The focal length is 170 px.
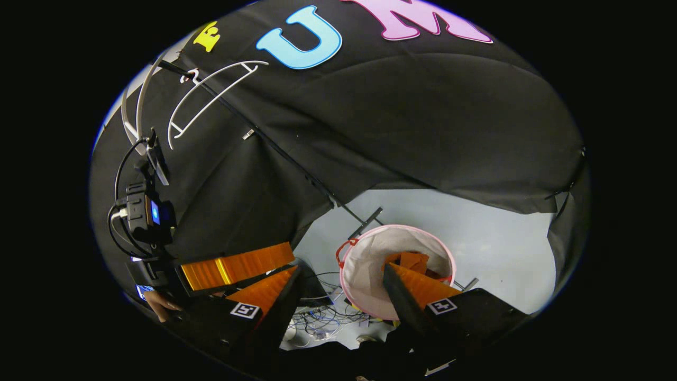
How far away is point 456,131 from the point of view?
1.500 feet

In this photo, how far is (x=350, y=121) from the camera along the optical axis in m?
0.65

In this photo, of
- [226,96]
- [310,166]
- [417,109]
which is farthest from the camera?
[310,166]

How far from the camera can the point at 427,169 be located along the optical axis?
716 mm

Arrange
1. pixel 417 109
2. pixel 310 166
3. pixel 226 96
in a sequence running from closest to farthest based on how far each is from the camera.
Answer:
1. pixel 417 109
2. pixel 226 96
3. pixel 310 166

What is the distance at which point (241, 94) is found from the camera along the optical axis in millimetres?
598

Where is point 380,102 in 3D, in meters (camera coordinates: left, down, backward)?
(-0.141, -0.367, -0.505)

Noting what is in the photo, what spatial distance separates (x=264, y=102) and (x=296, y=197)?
0.70 metres

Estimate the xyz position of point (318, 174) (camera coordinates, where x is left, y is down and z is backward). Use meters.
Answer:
(0.133, -0.145, -1.045)

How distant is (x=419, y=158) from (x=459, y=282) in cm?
63.5

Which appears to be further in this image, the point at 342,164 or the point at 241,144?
the point at 342,164

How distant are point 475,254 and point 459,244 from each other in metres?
0.10

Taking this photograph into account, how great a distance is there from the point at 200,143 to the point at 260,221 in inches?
23.68

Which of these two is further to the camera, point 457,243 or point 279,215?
point 279,215

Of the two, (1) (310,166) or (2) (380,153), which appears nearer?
(2) (380,153)

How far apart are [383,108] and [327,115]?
254mm

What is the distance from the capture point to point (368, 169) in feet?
3.12

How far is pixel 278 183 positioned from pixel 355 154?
49.1 centimetres

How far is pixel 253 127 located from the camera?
74.3 cm

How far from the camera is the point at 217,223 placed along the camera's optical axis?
672 millimetres

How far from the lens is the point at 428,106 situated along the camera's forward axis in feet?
1.41

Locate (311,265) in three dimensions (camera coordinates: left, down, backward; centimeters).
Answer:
(17.4, 48.4, -93.7)

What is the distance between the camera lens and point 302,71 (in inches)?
17.97
